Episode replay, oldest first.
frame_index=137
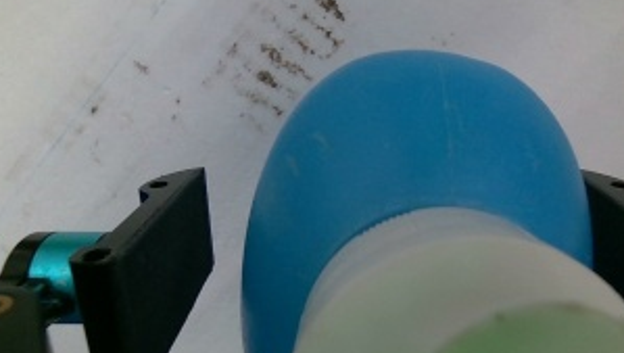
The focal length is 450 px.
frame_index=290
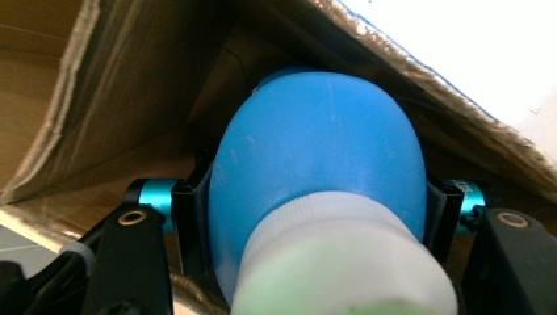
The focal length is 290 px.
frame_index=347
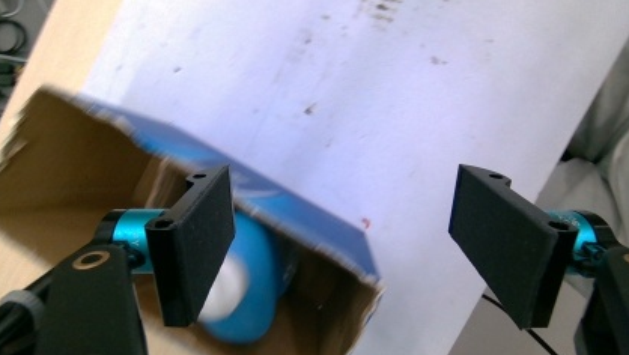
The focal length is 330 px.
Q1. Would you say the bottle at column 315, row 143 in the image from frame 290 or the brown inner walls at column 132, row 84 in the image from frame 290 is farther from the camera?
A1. The brown inner walls, it's more distant.

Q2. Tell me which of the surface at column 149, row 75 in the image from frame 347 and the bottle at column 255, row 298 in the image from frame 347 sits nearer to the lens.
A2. The bottle at column 255, row 298 in the image from frame 347.

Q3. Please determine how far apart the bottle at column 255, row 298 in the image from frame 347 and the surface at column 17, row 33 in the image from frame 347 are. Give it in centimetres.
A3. I'd say 149.3 cm.

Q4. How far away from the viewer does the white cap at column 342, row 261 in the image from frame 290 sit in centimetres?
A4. Looks like 5.2 cm.

